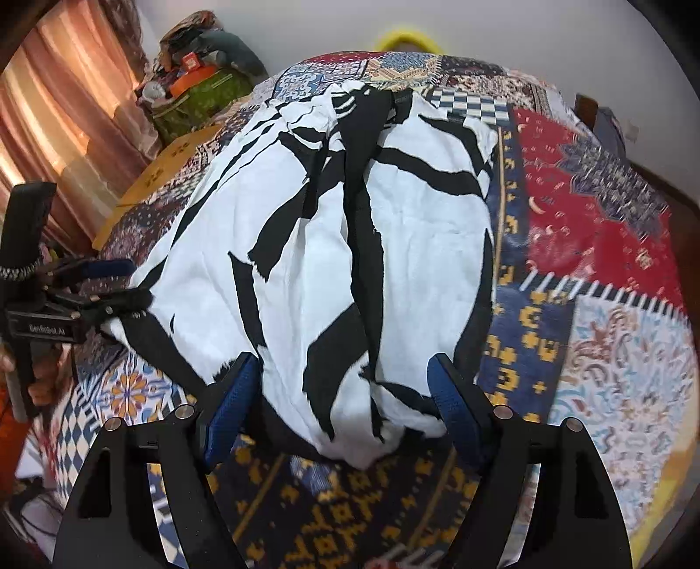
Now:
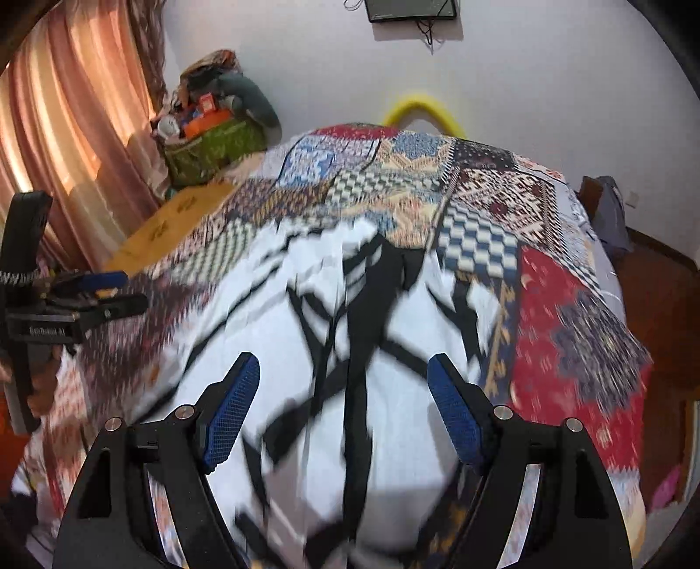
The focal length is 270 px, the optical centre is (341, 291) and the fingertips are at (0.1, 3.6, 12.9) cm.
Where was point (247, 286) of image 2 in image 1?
[239, 150]
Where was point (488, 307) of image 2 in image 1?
[486, 135]
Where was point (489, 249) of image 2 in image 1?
[480, 108]
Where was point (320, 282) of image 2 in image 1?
[311, 119]
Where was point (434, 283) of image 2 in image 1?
[427, 111]
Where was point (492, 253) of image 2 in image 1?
[484, 110]
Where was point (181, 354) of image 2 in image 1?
[171, 232]
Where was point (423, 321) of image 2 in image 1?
[421, 138]
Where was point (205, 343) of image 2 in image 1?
[196, 210]
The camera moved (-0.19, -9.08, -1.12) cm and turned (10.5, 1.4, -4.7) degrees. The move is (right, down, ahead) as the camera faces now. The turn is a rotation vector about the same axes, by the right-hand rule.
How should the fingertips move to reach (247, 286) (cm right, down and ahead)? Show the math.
Same point in image 1: (239, 150)
Lens distortion: too large to triangulate
Estimated depth: about 23.7 cm
Right of the camera: about -8.7 cm
Down from the camera: about -0.5 cm
From the fingertips = (right, down, depth) - fingertips = (-8.7, -0.5, 23.7) - (0.1, 3.6, 12.9) = (-8.8, -4.1, 10.8) cm
Between the fingers? no
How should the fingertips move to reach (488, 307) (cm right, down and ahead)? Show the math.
Same point in image 1: (486, 135)
Lens distortion: too large to triangulate
Estimated depth: about 19.0 cm
Right of the camera: about 11.5 cm
Down from the camera: about 1.3 cm
From the fingertips = (right, down, depth) - fingertips = (11.5, 1.3, 19.0) - (0.1, 3.6, 12.9) = (11.4, -2.3, 6.1) cm
Between the fingers? no
